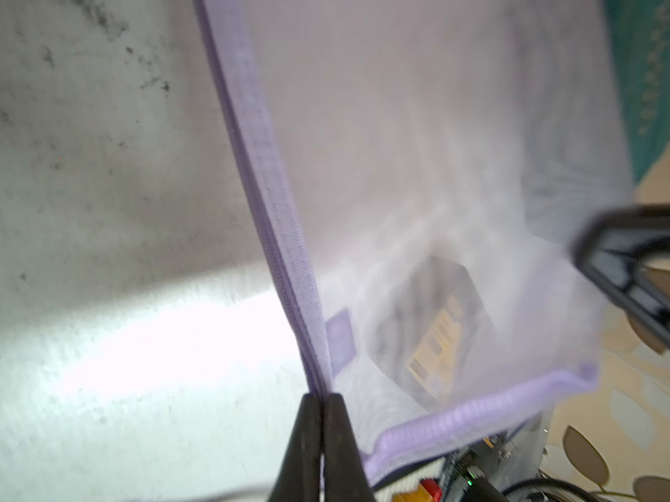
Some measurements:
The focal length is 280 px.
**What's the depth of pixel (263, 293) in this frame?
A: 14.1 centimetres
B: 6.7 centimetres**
A

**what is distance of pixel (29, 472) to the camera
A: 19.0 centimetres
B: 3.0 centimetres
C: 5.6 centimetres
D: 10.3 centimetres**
D

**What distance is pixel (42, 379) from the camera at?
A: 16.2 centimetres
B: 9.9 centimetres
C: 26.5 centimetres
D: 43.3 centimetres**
B

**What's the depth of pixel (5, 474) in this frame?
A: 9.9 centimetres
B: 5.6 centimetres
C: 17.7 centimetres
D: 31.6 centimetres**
A

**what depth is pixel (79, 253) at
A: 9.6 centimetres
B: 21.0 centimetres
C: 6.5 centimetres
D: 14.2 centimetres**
A

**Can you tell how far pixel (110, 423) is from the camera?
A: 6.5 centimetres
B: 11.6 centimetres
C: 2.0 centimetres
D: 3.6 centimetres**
B

